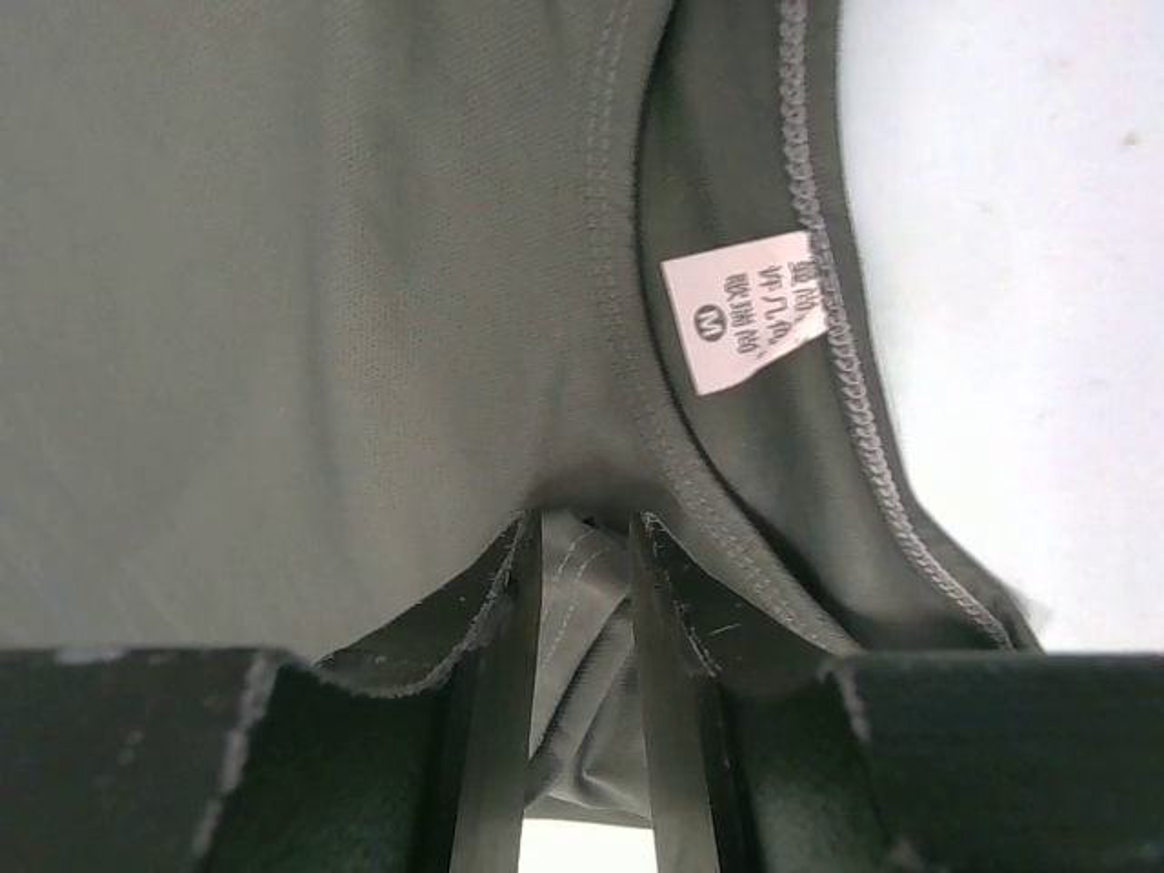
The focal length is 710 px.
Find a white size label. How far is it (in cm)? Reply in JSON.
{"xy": [737, 310], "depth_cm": 13.8}
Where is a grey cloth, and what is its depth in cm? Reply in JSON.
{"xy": [291, 310], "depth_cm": 19.9}
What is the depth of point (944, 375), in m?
0.147
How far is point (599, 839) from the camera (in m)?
0.275
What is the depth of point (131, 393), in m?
0.245
